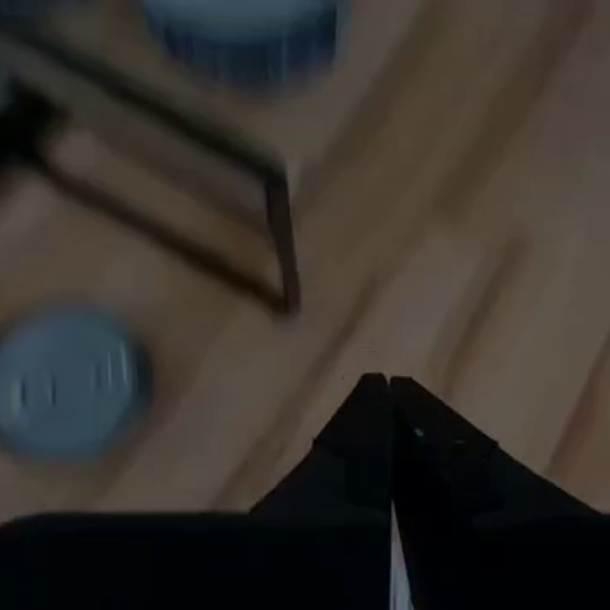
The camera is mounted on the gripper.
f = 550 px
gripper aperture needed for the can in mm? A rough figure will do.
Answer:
About 87mm
